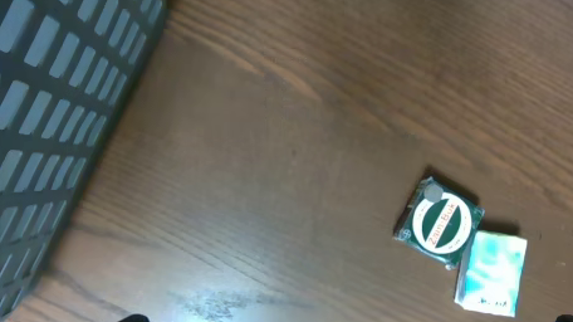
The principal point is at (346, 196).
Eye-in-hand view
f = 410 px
Give the green packet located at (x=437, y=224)'s coordinates in the camera frame, in millimeters, with axes x right, y down, z forward. -> (83, 26, 377)
